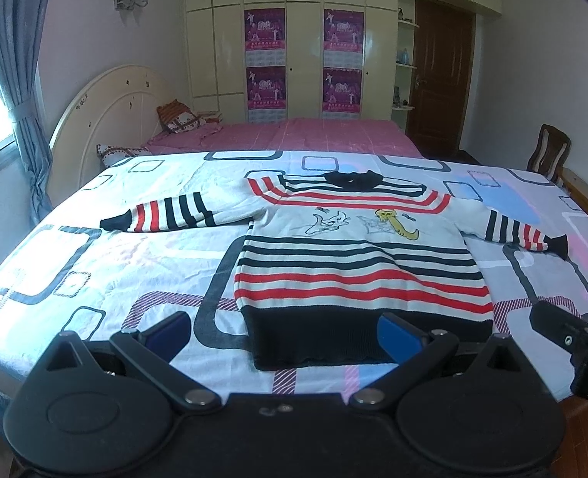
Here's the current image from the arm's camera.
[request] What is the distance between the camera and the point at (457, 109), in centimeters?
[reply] 297.1 centimeters
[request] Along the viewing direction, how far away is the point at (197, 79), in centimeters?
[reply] 244.0 centimeters
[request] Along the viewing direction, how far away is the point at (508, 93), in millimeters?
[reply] 2149 millimeters
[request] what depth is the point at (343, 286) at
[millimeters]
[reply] 417 millimeters
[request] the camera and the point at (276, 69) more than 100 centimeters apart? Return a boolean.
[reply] true
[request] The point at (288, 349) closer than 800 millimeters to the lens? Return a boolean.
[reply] true
